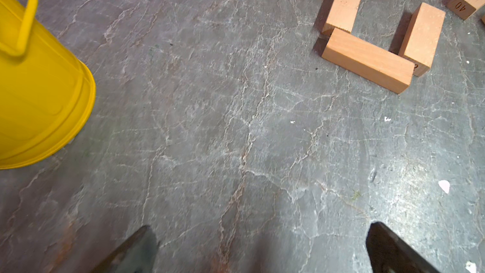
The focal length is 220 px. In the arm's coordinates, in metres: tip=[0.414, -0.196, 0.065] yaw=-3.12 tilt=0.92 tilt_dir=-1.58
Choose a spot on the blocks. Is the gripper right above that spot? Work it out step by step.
Blocks: pixel (368, 59)
Where the gripper would land: (259, 230)
Error right in the image ≈ 0.096 m
Error up in the image ≈ 0.124 m
Image right, in the arm's axes = (cos(yaw), sin(yaw)) = (cos(-3.12), sin(-3.12)) = (-1.000, -0.022)
Image up, in the arm's axes = (-sin(yaw), cos(yaw)) = (0.022, -1.000)
Move = error right × image right + error up × image up = 0.096 × (-1.000, -0.022) + 0.124 × (0.022, -1.000) = (-0.093, -0.126) m
Target = tip + move = (0.414, -0.196) + (-0.093, -0.126) = (0.321, -0.322) m
Distance to move = √((-0.093)² + (-0.126)²) = 0.157 m
Lined up (within 0.02 m)? 0.157 ≥ 0.02, so no
